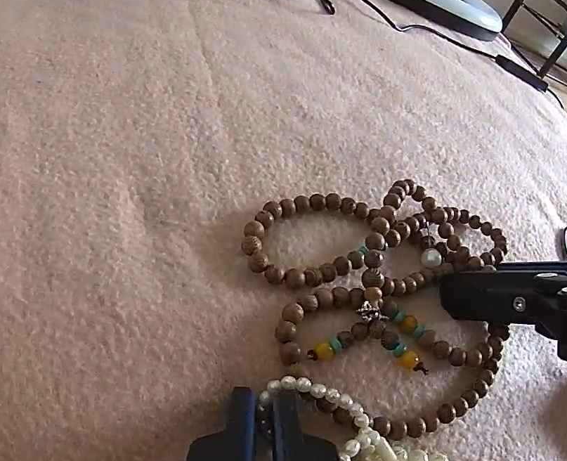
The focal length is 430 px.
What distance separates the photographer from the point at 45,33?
19.8 cm

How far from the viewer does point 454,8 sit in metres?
0.39

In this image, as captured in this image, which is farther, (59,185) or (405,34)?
(405,34)

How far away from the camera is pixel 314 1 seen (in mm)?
322

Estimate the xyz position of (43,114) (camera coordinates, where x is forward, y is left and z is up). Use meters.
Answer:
(0.159, 0.099, 0.052)

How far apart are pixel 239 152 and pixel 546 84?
0.41 metres

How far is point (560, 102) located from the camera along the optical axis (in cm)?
42.7

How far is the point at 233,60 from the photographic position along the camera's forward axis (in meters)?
0.22

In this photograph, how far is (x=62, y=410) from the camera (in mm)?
95

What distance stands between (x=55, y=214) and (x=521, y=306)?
0.529 feet

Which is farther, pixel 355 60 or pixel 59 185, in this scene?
pixel 355 60

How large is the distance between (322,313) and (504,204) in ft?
0.47

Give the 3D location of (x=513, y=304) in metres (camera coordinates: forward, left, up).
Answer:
(0.134, -0.080, -0.023)

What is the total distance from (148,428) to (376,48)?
0.29m

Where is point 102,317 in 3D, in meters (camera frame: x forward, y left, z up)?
(0.115, 0.052, -0.024)

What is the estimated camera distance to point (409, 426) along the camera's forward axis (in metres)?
0.12

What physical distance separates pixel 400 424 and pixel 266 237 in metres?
0.08

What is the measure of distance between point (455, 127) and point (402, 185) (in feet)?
0.34

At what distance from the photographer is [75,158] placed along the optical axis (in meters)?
0.15

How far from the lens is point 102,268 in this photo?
125 mm

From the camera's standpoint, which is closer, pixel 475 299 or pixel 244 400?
pixel 244 400

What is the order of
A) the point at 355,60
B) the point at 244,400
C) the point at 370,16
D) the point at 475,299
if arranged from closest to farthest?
the point at 244,400 → the point at 475,299 → the point at 355,60 → the point at 370,16

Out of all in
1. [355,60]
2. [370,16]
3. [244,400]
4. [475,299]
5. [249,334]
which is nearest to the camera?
[244,400]
